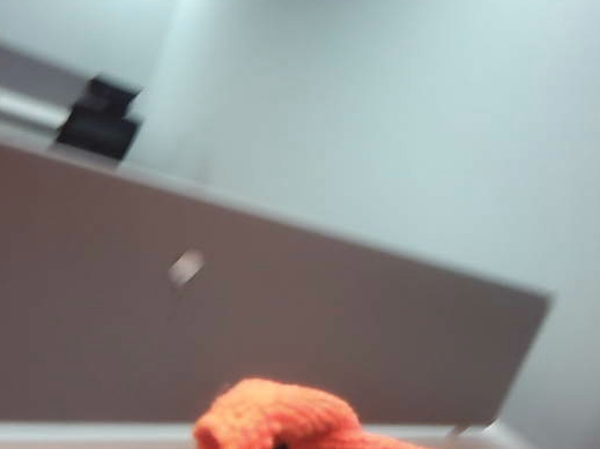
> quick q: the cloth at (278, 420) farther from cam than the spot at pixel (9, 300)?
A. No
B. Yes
A. No
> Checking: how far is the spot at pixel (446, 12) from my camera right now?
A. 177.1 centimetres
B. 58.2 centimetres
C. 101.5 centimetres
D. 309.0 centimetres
A. 177.1 centimetres
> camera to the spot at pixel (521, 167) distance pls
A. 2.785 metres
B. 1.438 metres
B. 1.438 metres
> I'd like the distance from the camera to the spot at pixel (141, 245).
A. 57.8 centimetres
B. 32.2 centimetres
A. 57.8 centimetres
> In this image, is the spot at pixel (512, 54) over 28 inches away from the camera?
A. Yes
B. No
A. Yes
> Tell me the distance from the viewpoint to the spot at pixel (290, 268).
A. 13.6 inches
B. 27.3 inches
B. 27.3 inches
